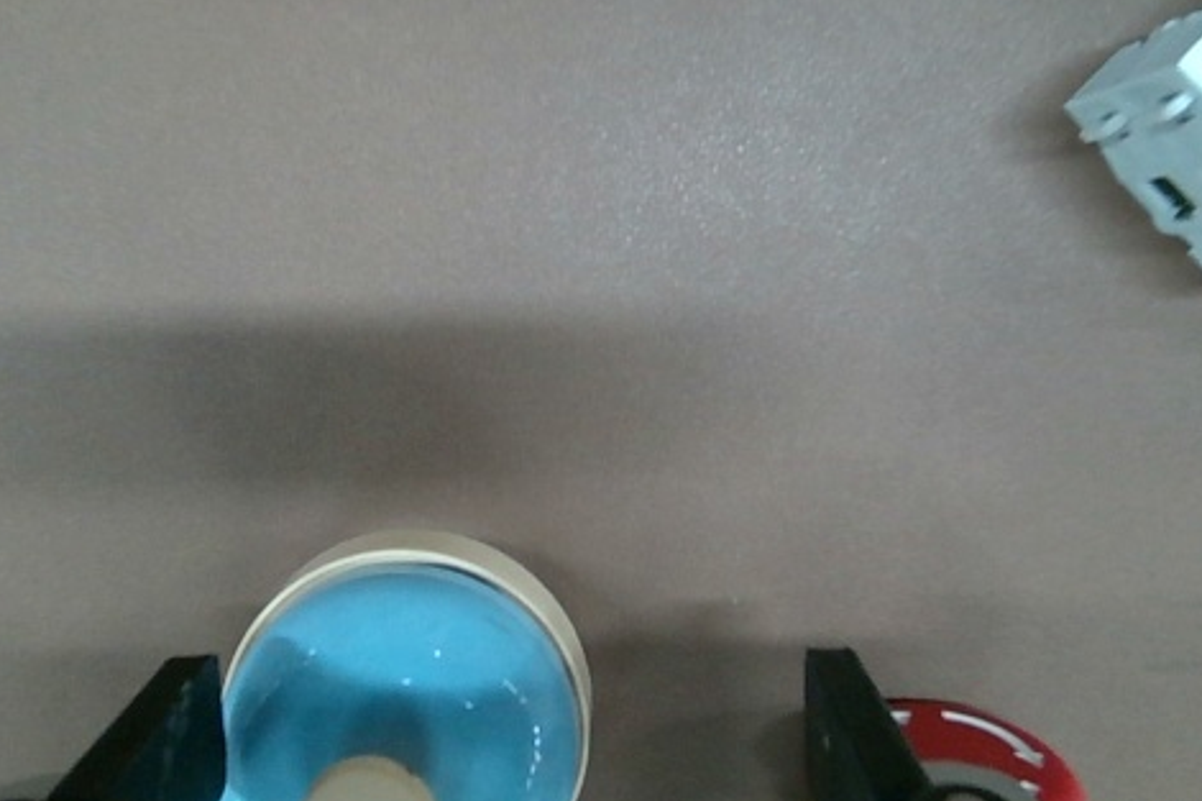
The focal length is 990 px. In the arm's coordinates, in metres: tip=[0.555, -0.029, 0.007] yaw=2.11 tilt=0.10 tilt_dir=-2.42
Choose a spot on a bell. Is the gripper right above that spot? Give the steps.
Bell: pixel (402, 758)
Going straight down, the gripper lands at: (513, 671)
Error right in the image ≈ -0.014 m
Error up in the image ≈ -0.004 m
Image right, in the arm's axes = (cos(yaw), sin(yaw)) = (cos(2.11), sin(2.11)) = (-0.513, 0.858)
Image up, in the arm's axes = (-sin(yaw), cos(yaw)) = (-0.858, -0.513)
Move = error right × image right + error up × image up = -0.014 × (-0.513, 0.858) + (-0.004) × (-0.858, -0.513) = (0.011, -0.010) m
Target = tip + move = (0.555, -0.029) + (0.011, -0.010) = (0.566, -0.039) m
Distance to move = √(0.011² + (-0.010)²) = 0.015 m
Lined up (within 0.02 m)? 0.015 < 0.02, so yes
